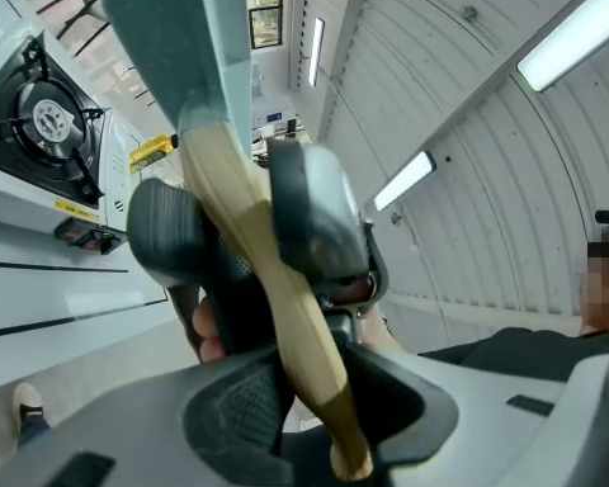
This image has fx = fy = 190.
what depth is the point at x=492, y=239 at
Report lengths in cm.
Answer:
141.6 cm
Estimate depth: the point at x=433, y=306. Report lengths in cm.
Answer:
255.4 cm
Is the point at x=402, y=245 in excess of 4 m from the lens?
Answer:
no
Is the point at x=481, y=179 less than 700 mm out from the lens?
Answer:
no
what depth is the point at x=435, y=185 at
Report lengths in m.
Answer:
1.922 m
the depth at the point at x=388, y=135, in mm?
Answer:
2315 mm
